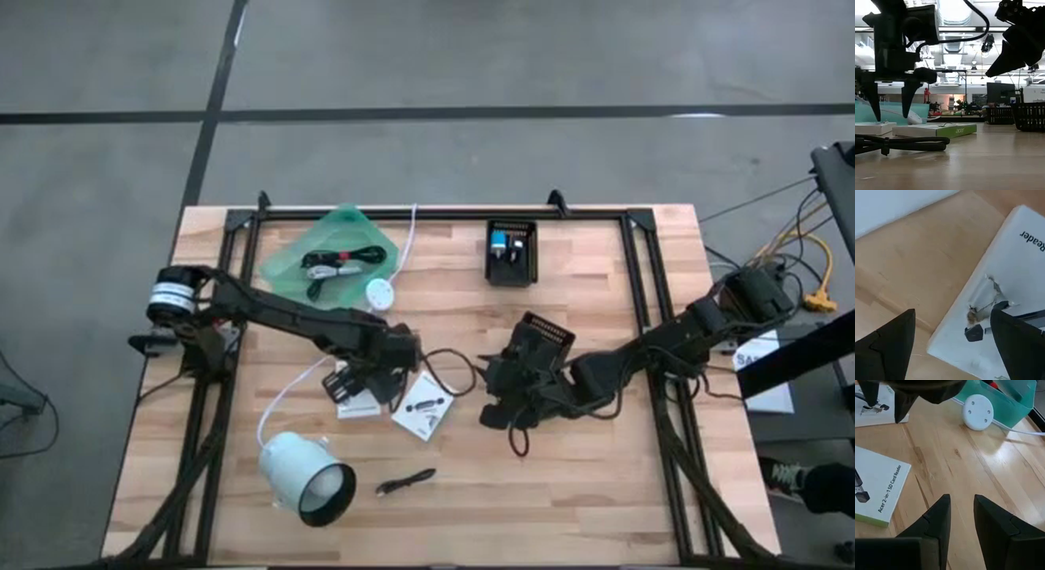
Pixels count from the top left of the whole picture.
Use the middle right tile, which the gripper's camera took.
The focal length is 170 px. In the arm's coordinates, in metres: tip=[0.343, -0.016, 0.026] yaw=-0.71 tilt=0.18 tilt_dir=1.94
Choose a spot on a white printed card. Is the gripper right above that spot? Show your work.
White printed card: at (1042, 269)
Going straight down, the gripper lands at: (954, 312)
Error right in the picture ≈ 0.052 m
Error up in the picture ≈ 0.030 m
Picture right, in the arm's axes = (cos(yaw), sin(yaw)) = (cos(-0.71), sin(-0.71)) = (0.758, -0.652)
Picture up, in the arm's axes = (-sin(yaw), cos(yaw)) = (0.652, 0.758)
Move = error right * picture right + error up * picture up = 0.052 * (0.758, -0.652) + 0.030 * (0.652, 0.758) = (0.059, -0.011) m
New position = tip + move = (0.343, -0.016) + (0.059, -0.011) = (0.402, -0.027) m
Length of the move = sqrt(0.059^2 + (-0.011)^2) = 0.060 m
Lined up (within 0.02 m)? 0.060 >= 0.02, so no
